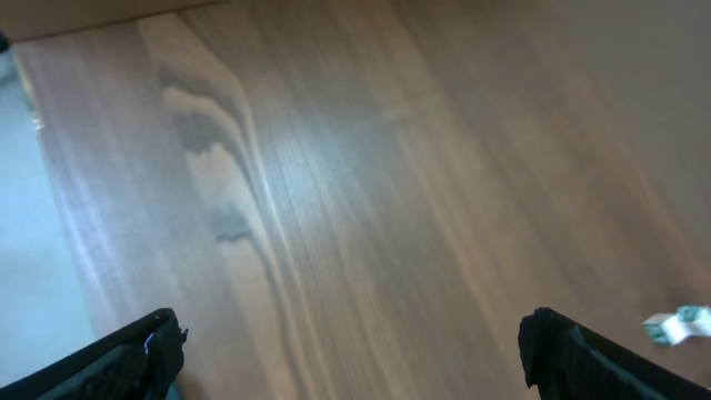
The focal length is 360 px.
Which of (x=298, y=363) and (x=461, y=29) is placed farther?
(x=461, y=29)

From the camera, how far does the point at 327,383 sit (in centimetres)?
40.9

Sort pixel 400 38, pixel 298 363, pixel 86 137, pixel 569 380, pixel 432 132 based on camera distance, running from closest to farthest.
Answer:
pixel 569 380
pixel 298 363
pixel 86 137
pixel 432 132
pixel 400 38

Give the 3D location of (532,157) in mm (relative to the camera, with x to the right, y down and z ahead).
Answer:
(274, -69, 561)

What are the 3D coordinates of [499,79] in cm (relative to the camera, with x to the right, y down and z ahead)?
(23.6, -20.2, 59.6)

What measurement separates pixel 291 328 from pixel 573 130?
540 mm

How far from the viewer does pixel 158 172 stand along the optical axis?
443 mm

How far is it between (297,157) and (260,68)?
0.476ft

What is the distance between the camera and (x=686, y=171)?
59.1cm

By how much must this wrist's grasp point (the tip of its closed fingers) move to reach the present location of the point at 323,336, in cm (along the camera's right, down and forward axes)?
(-3.8, 12.5, 32.9)

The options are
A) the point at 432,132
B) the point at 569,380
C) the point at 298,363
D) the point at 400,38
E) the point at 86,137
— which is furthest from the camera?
the point at 400,38

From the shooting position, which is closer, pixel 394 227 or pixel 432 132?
pixel 394 227

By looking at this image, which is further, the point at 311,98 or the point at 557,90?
the point at 557,90

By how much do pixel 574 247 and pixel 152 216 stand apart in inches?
22.67

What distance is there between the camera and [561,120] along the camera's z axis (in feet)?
1.955

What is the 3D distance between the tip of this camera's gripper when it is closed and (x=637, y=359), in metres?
0.061

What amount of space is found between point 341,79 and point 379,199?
19.0 centimetres

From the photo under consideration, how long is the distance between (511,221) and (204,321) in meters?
0.424

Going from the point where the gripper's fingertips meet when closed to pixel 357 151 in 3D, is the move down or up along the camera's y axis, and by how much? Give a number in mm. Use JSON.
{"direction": "up", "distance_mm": 103}

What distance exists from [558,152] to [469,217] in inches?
8.05

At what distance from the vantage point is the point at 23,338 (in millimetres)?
384

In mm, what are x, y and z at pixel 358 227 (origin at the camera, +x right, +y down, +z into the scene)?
(2, 33, 471)

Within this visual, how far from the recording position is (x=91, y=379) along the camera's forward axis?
66 mm

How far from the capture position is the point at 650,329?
50.1 cm

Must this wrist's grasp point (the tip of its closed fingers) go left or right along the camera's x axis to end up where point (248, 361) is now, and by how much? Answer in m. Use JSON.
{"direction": "left", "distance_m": 0.121}

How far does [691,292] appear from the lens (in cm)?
54.5

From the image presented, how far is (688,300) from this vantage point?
54.0cm
